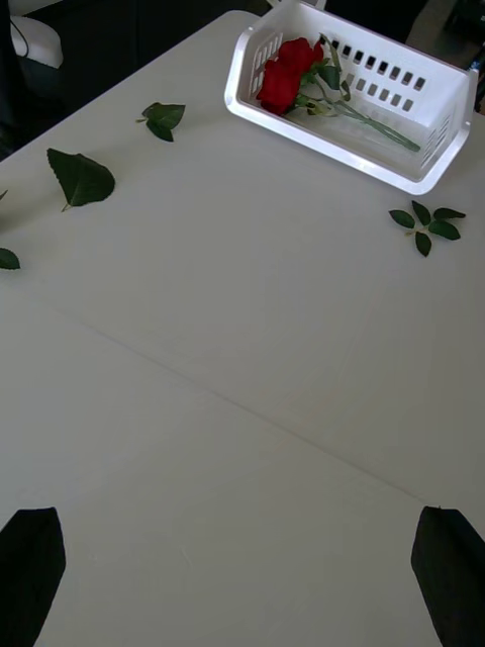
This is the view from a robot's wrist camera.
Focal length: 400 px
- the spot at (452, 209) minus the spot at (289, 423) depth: 0.253m
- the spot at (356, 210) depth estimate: 0.608m
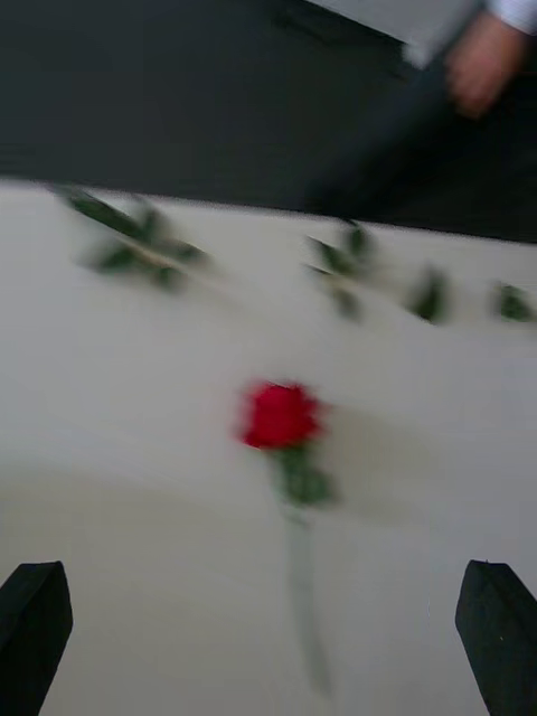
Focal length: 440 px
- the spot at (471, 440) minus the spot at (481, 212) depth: -1.463m
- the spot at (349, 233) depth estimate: 0.590m
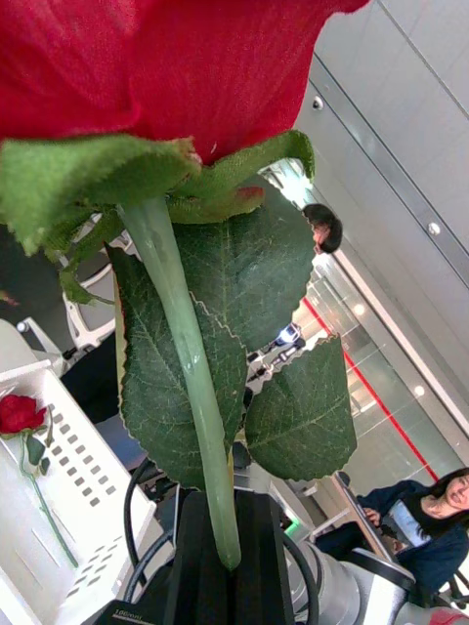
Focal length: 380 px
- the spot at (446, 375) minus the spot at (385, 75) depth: 2.278m
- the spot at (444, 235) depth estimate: 3.119m
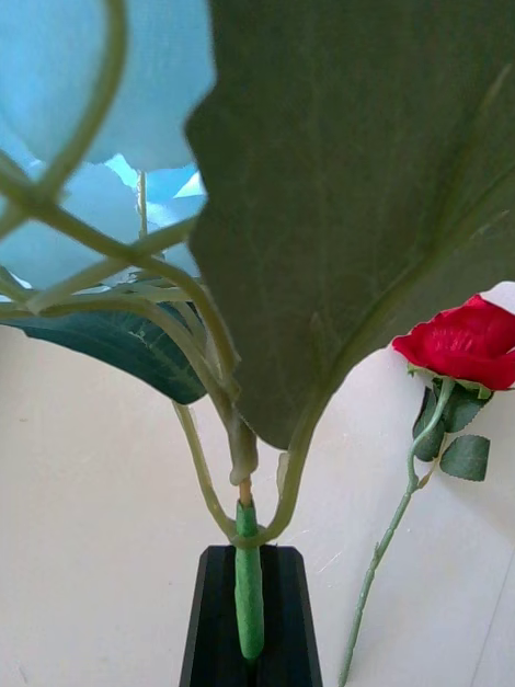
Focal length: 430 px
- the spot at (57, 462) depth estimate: 0.315m
